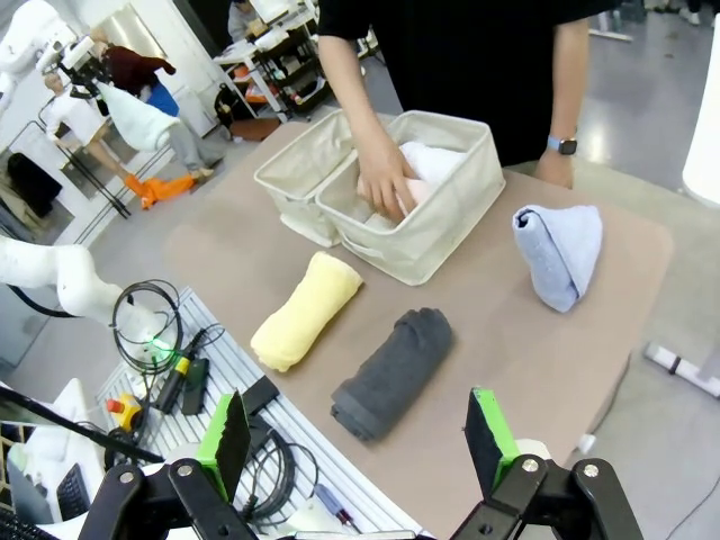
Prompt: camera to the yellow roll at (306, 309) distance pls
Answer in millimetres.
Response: Maybe 669 mm.

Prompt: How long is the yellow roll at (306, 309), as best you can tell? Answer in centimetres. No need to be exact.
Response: I'd guess 22 cm.

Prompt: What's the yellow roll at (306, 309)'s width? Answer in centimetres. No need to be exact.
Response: I'd estimate 8 cm.

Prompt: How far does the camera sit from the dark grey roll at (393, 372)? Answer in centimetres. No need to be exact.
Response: Around 54 cm.

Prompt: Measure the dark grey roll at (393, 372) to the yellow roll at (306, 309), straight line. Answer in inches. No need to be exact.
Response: Close to 8 in.

